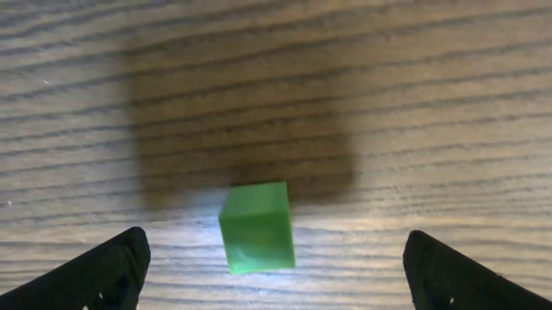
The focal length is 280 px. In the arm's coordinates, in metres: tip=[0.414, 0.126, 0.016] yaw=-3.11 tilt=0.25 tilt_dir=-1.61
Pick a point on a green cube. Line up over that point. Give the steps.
Green cube: pixel (257, 227)
Going straight down, the gripper lands at: (275, 236)
Error right in the picture ≈ -0.007 m
Error up in the picture ≈ 0.003 m
Picture right, in the arm's axes = (cos(yaw), sin(yaw)) = (cos(-3.11), sin(-3.11)) = (-1.000, -0.032)
Picture up, in the arm's axes = (-sin(yaw), cos(yaw)) = (0.032, -1.000)
Move = error right × picture right + error up × picture up = -0.007 × (-1.000, -0.032) + 0.003 × (0.032, -1.000) = (0.007, -0.003) m
Target = tip + move = (0.414, 0.126) + (0.007, -0.003) = (0.421, 0.123) m
Length of the move = √(0.007² + (-0.003)²) = 0.008 m
Lined up to begin with (within 0.02 m)? 0.008 < 0.02, so yes
